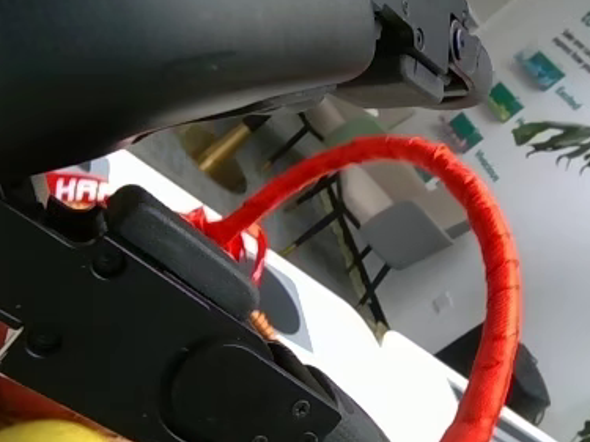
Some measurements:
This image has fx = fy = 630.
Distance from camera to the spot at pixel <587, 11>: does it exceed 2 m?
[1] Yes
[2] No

[1] Yes

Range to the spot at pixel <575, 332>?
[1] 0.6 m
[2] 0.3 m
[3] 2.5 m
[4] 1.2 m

[3] 2.5 m

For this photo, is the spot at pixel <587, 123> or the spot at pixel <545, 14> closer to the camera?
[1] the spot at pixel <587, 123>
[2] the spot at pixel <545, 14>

[1] the spot at pixel <587, 123>

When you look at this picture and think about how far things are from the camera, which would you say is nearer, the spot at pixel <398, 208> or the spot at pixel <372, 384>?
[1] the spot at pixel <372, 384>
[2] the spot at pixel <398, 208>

[1] the spot at pixel <372, 384>

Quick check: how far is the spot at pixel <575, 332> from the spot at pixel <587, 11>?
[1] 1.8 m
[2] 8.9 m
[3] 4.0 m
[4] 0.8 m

[1] 1.8 m

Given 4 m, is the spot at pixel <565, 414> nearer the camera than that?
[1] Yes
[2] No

[1] Yes

